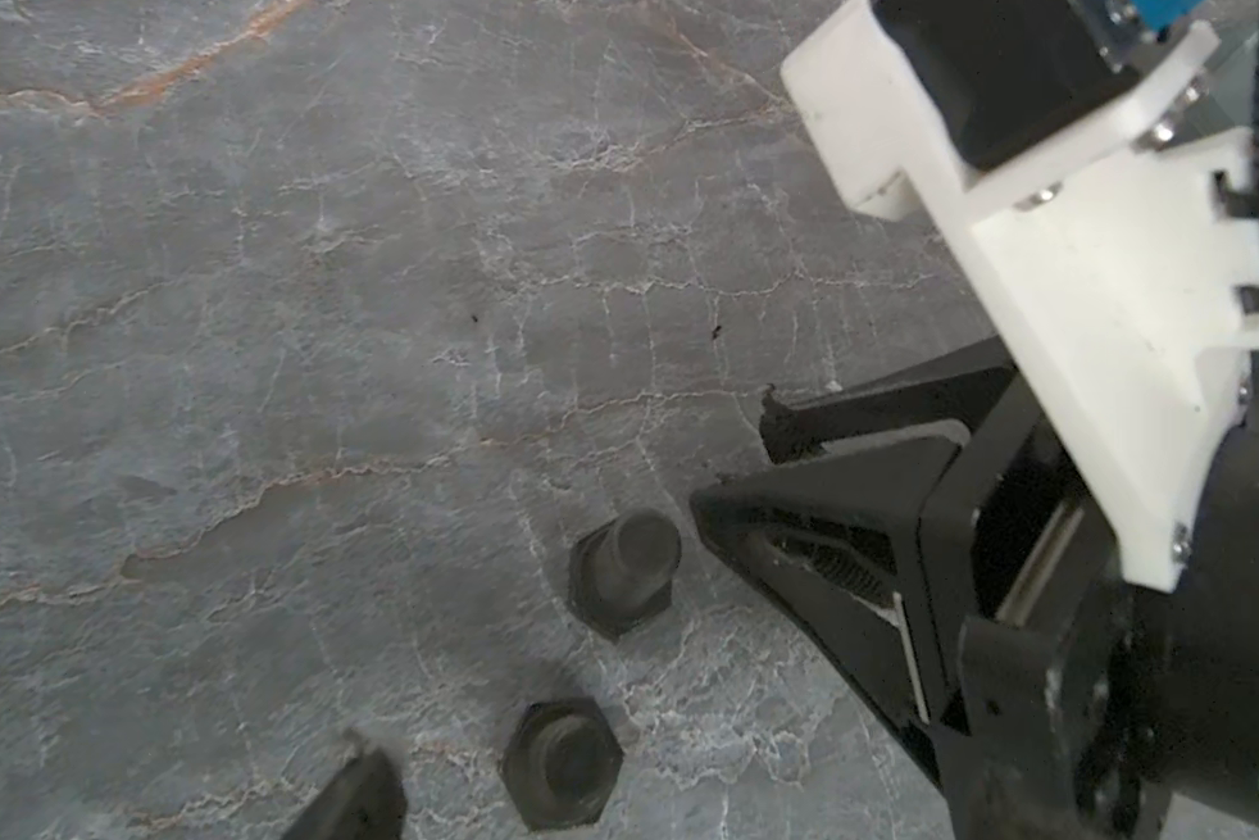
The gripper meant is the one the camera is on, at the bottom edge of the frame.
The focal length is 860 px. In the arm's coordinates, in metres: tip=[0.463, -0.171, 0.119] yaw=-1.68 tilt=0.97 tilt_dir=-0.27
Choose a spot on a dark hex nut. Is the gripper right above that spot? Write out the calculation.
Dark hex nut: at (617, 596)
Where the gripper would land: (587, 801)
Offset right in the picture ≈ 0.009 m
Offset up in the picture ≈ 0.038 m
Picture right, in the arm's axes = (cos(yaw), sin(yaw)) = (cos(-1.68), sin(-1.68)) = (-0.109, -0.994)
Picture up, in the arm's axes = (-sin(yaw), cos(yaw)) = (0.994, -0.109)
Move = offset right * picture right + offset up * picture up = 0.009 * (-0.109, -0.994) + 0.038 * (0.994, -0.109) = (0.037, -0.013) m
New position = tip + move = (0.463, -0.171) + (0.037, -0.013) = (0.500, -0.184) m
Length of the move = sqrt(0.037^2 + (-0.013)^2) = 0.039 m
Lined up (within 0.02 m)? 0.039 >= 0.02, so no
